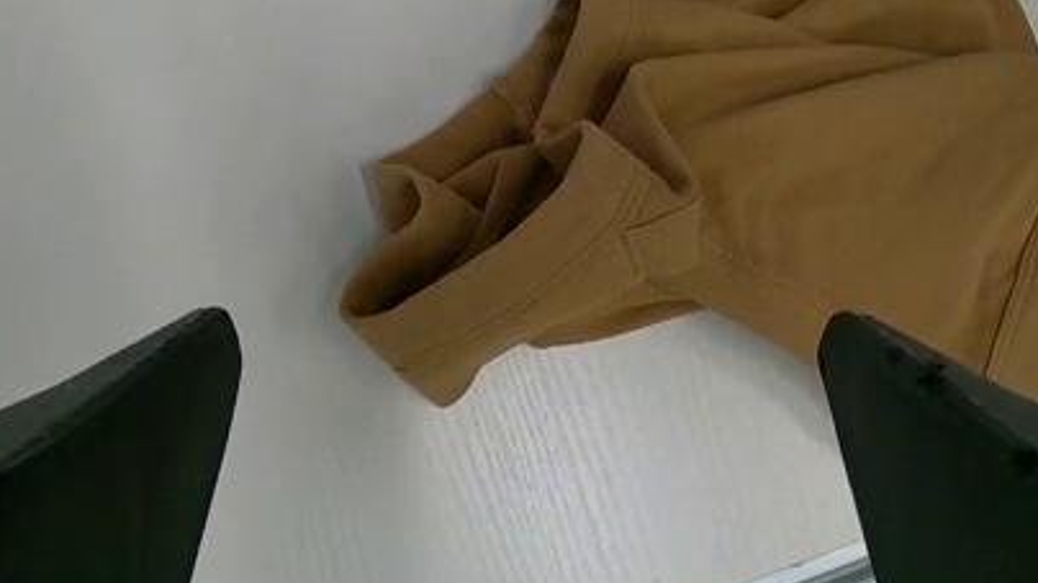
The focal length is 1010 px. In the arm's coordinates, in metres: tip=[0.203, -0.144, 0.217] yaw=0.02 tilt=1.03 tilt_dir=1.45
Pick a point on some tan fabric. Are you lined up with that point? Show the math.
Tan fabric: at (813, 121)
Where the gripper would land if lowered vertically: (412, 350)
Gap right in the image: about 0.138 m
Gap up in the image: about 0.081 m
Image right, in the arm's axes = (cos(yaw), sin(yaw)) = (cos(0.02), sin(0.02)) = (1.000, 0.020)
Image up, in the arm's axes = (-sin(yaw), cos(yaw)) = (-0.020, 1.000)
Move = gap right * image right + gap up * image up = 0.138 * (1.000, 0.020) + 0.081 * (-0.020, 1.000) = (0.136, 0.084) m
New position = tip + move = (0.203, -0.144) + (0.136, 0.084) = (0.339, -0.060) m
Distance to move = sqrt(0.136^2 + 0.084^2) = 0.160 m
Lined up (within 0.02 m)? 0.160 >= 0.02, so no
